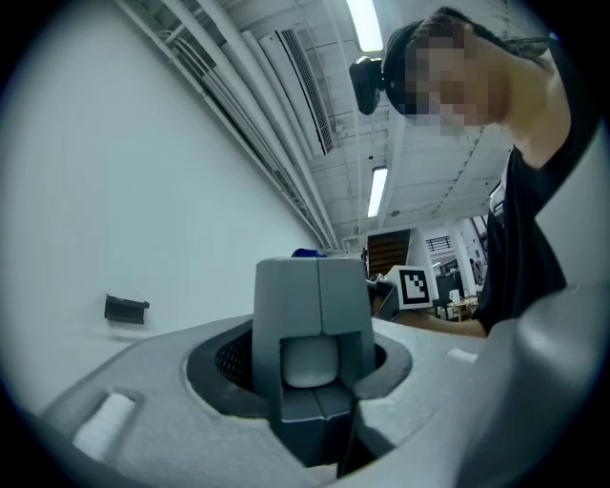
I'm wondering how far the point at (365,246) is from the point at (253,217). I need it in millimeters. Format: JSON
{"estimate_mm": 3850}
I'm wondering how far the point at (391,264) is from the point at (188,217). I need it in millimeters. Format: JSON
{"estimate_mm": 4982}
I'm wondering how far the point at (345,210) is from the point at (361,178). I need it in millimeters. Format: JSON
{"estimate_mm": 899}
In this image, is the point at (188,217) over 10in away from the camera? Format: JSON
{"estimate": true}
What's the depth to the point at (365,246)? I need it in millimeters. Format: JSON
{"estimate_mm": 4248}
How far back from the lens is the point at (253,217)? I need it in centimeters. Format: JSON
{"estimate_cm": 134.0}
